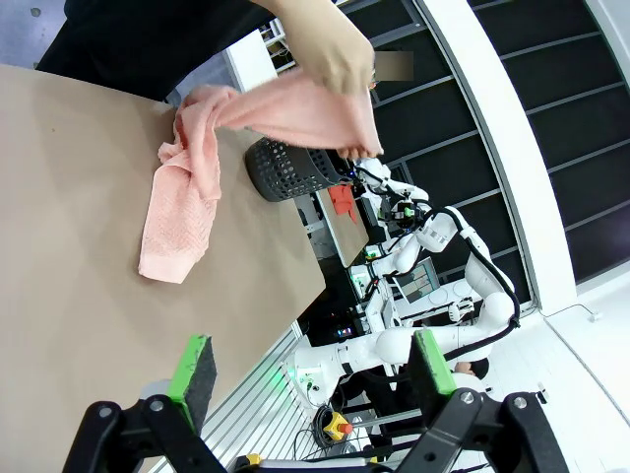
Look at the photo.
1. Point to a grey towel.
I can't spot any grey towel.
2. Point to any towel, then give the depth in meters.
(188, 197), 0.66 metres
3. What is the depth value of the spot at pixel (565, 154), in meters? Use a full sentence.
Seen from the camera, the spot at pixel (565, 154) lies at a depth of 3.86 metres.
